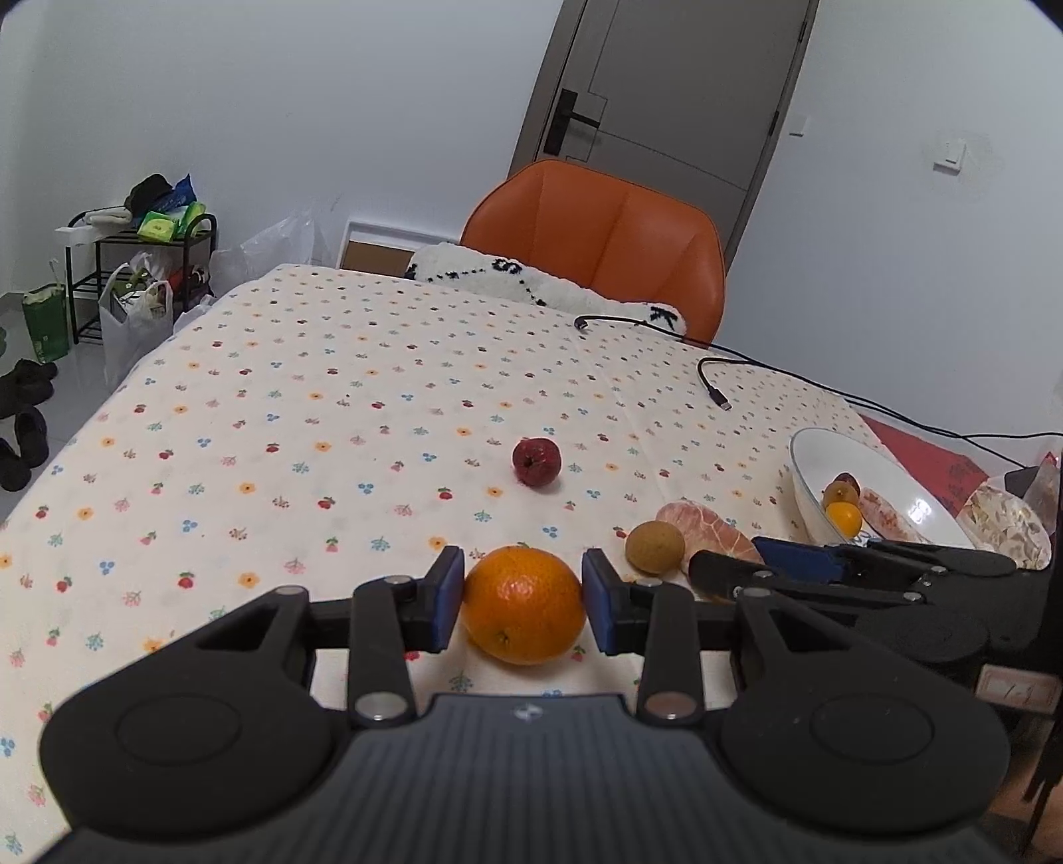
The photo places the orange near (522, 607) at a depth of 14.2 centimetres.
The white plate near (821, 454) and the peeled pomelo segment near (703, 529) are 17.7 centimetres apart.
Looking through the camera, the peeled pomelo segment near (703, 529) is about 22.5 centimetres away.
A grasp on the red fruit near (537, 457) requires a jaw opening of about 2.4 centimetres.
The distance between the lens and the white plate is 32.9 centimetres.
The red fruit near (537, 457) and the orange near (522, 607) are 10.9 centimetres apart.
